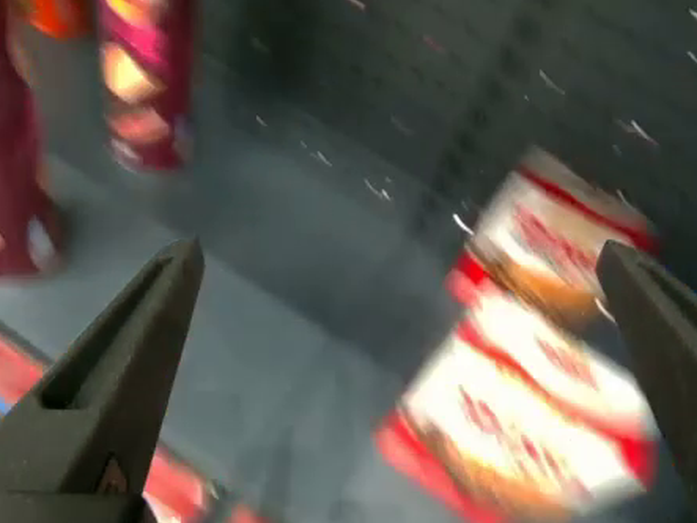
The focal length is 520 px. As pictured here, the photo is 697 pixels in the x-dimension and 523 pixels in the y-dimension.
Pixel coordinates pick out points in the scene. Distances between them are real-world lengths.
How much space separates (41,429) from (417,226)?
0.414 m

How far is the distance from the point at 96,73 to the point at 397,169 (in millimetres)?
299

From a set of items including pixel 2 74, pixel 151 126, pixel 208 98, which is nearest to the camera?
pixel 2 74

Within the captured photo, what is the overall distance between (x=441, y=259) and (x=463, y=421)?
7.63 inches

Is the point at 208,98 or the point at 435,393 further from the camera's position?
the point at 208,98

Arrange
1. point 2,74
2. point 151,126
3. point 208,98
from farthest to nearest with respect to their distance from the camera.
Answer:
point 208,98 → point 151,126 → point 2,74

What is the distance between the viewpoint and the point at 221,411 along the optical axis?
339 mm

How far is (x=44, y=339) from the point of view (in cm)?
35.1

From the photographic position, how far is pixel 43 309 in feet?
1.182

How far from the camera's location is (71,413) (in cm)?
7.2

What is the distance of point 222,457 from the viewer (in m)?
0.325

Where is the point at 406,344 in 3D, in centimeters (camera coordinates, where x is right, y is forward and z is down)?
(4.7, 40.6, 6.6)

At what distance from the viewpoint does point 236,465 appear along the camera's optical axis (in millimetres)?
324

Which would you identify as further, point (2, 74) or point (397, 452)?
point (397, 452)

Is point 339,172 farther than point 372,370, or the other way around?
point 339,172

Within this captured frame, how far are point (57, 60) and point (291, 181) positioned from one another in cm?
24.9

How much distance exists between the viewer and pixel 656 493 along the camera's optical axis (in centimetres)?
38.6

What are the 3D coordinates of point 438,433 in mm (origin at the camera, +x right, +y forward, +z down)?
(54, 306, 104)

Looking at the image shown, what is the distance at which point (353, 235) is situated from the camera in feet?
1.497

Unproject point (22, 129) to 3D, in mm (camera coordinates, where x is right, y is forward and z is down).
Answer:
(-195, 316, -79)

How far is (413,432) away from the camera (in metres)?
0.319

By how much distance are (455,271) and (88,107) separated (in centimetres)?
35.7

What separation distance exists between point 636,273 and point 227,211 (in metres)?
0.375
